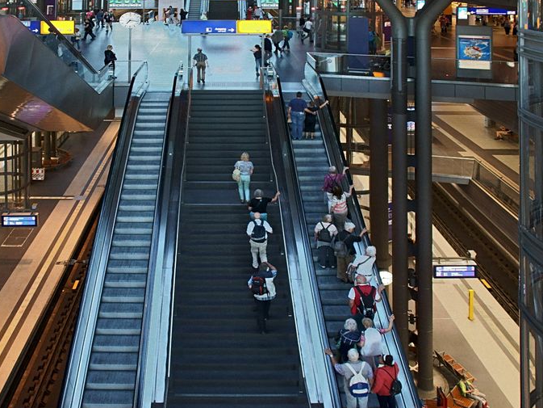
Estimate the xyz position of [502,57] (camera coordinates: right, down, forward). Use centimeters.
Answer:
(661, -419, 2555)

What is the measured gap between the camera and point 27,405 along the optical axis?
18.0 metres

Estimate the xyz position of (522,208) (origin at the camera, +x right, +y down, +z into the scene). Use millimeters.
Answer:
(3156, 52, 11218)

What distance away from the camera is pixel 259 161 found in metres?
20.0

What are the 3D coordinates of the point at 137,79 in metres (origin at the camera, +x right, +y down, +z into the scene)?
(-4.01, -3.72, 26.06)

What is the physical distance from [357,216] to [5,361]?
8.82 metres

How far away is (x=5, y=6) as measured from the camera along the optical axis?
16516mm

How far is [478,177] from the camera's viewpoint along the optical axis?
35825 mm

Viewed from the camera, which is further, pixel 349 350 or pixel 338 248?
pixel 338 248

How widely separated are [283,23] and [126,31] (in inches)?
381

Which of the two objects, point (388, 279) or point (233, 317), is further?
point (388, 279)

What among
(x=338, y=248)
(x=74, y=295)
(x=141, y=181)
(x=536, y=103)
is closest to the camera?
(x=536, y=103)

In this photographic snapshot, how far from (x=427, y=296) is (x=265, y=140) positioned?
5.30 meters

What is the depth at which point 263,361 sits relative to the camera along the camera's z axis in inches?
526

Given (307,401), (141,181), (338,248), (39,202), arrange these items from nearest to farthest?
(307,401) < (338,248) < (141,181) < (39,202)

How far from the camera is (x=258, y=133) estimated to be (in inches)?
847

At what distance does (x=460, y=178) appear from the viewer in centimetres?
3509

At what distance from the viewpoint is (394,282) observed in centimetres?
2187

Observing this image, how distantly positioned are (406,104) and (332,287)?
7757 millimetres

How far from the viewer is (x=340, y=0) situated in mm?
31300

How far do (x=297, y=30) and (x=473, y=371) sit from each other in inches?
1326

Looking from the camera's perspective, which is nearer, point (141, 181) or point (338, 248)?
point (338, 248)

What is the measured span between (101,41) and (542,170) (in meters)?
38.0
